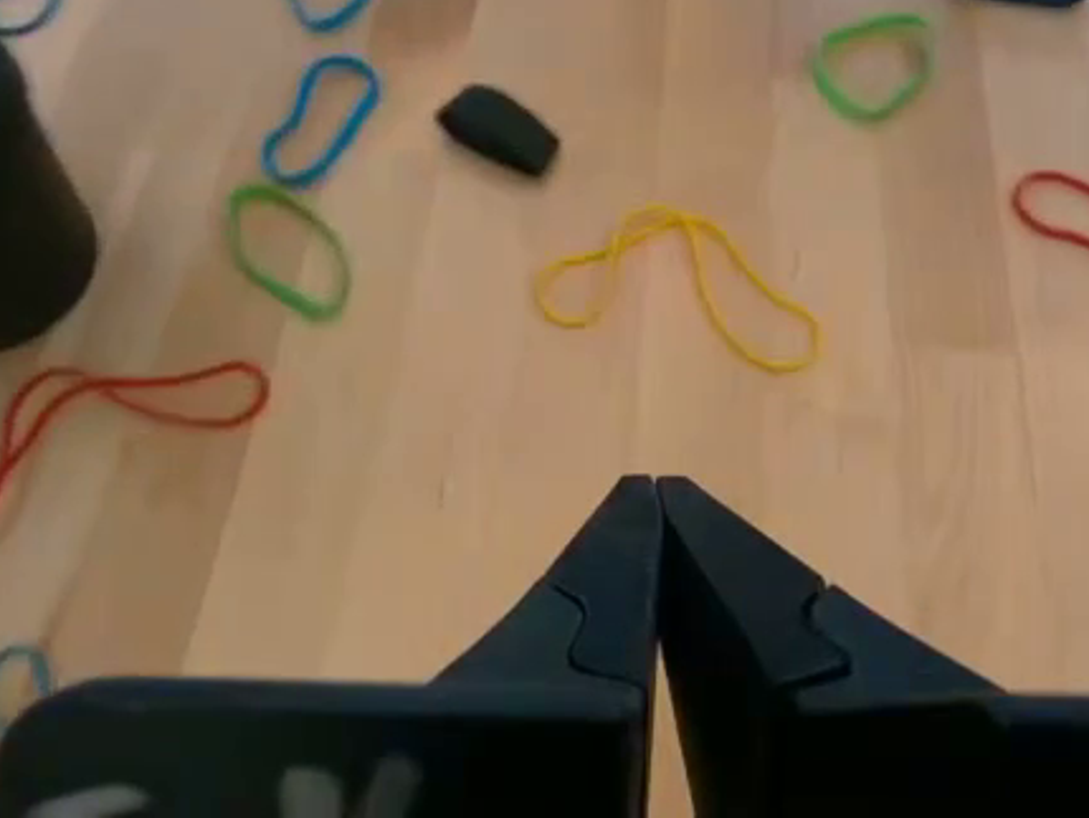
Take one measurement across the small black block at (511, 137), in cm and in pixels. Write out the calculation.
True span: about 5.0 cm
Endpoints: (454, 99), (551, 164)
Span in the image = sqrt((551 - 454)^2 + (164 - 99)^2) = 117 px
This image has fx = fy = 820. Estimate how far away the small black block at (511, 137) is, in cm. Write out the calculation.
Distance from the camera = focal length * true span / span in the image = 820 * 5.0 / 117 = 35.0 cm
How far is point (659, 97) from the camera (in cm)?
36.6
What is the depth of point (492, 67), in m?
0.378
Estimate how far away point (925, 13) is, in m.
0.382
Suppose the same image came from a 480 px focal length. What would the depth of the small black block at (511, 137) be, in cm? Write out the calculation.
Distance from the camera = focal length * true span / span in the image = 480 * 5.0 / 117 = 20.5 cm
